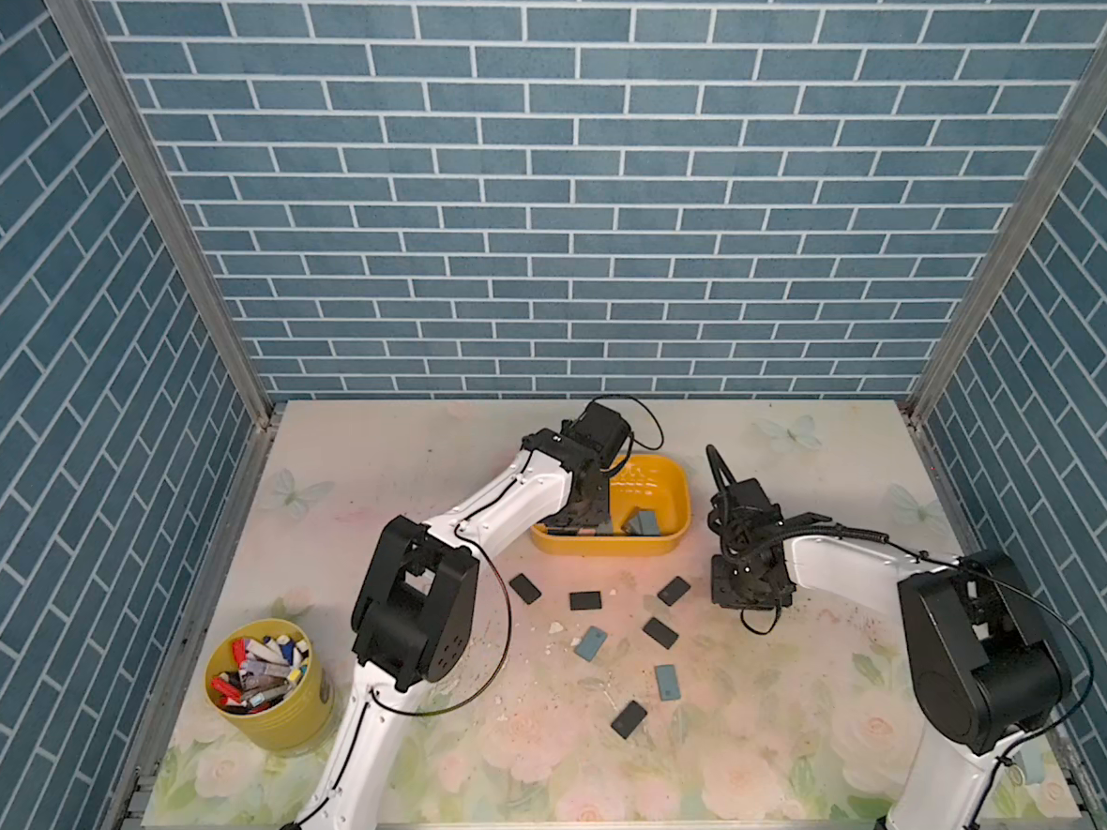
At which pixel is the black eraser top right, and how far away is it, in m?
(677, 588), 1.000 m
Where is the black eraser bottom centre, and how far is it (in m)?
(624, 724), 0.874 m
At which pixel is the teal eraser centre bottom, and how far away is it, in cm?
(669, 689), 90.1 cm
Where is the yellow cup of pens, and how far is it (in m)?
(264, 678), 0.807 m
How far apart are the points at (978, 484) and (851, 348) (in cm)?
29.8
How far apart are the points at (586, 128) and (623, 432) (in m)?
0.398
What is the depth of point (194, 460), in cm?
105.5
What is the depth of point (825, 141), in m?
0.903
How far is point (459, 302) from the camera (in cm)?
110.0
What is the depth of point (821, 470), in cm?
115.9
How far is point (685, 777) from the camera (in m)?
0.839
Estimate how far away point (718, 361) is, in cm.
119.4
